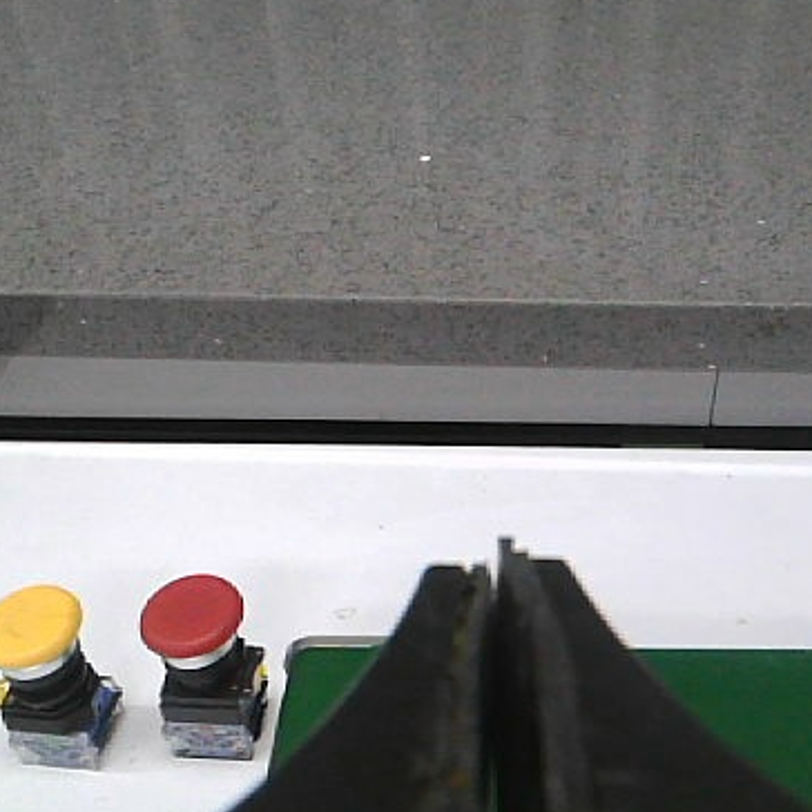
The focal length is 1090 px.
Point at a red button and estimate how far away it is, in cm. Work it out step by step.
Location: (190, 619)
Edges: (141, 616), (242, 616)
Span in the image = 242 - 141 = 101 px
Real span ≈ 3.8 cm
Depth = focal length × real span / span in the image = 1090 × 3.8 / 101 = 41.0 cm
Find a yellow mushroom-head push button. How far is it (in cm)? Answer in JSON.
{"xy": [56, 703], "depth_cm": 42.8}
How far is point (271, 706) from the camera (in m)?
0.472
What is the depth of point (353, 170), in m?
0.647
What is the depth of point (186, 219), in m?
0.603
